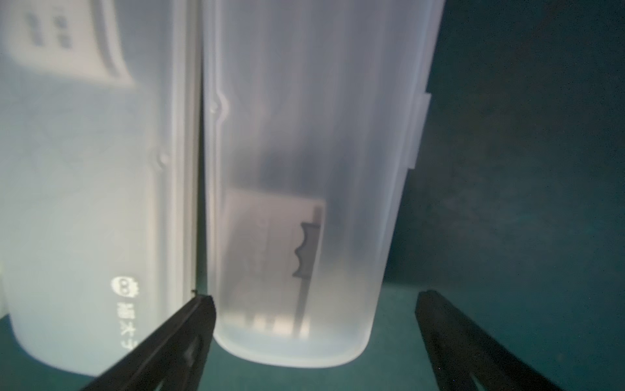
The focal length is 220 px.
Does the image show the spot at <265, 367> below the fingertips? yes
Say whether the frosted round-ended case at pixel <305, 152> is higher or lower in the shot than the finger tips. higher
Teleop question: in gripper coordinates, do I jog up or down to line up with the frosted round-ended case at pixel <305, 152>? up
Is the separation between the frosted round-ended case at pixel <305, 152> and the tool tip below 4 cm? no
